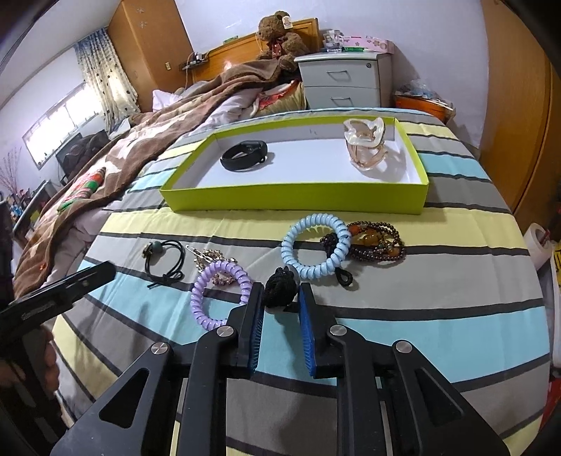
[request] Is the green tray seen at column 294, row 200 less than 0.09 m away from where the picture was taken?
[reply] No.
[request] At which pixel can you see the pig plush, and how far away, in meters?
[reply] Pig plush not found.
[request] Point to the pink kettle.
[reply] Pink kettle not found.
[request] Point to a striped cloth.
[reply] column 438, row 336
